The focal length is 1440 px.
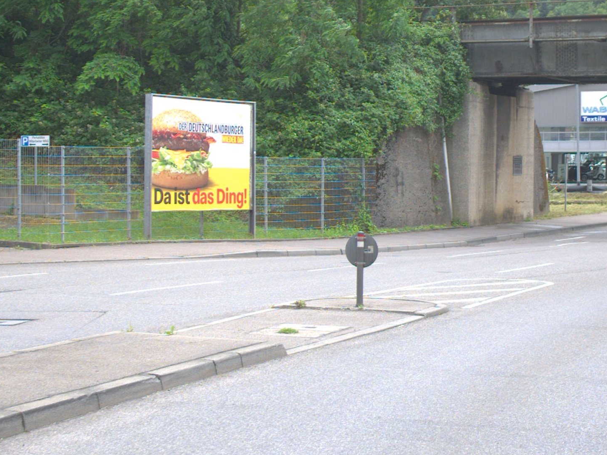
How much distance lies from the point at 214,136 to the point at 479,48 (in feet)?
44.1

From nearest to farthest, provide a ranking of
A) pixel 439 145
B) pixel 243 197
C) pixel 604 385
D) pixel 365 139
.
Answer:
pixel 604 385 → pixel 243 197 → pixel 365 139 → pixel 439 145

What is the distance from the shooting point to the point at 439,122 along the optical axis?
4223cm

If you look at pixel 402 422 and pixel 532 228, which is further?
pixel 532 228

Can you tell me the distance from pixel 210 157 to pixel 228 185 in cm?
94

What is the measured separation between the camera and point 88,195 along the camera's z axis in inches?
1475

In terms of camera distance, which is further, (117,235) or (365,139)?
(365,139)

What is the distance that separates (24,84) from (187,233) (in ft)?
30.2

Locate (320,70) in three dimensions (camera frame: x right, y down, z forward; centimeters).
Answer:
(48, -436, 4015)

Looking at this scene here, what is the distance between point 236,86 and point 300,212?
17.7 ft

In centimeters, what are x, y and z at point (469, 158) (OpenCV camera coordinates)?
(502, -207, 4363)

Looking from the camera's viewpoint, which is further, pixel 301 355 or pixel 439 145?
pixel 439 145

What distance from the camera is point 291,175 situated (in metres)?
39.1

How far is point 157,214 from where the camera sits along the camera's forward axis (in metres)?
32.1

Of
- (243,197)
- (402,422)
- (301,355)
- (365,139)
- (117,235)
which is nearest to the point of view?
(402,422)

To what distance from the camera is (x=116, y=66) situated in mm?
39367

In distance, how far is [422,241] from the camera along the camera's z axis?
36823 mm

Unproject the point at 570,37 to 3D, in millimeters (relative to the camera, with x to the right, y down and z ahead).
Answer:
(7796, -5530, 42108)

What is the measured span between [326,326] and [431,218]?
2639cm

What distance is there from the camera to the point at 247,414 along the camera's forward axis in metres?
10.00

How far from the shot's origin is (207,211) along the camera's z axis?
38.2 m

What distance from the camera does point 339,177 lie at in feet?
128

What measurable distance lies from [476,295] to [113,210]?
18.1 m
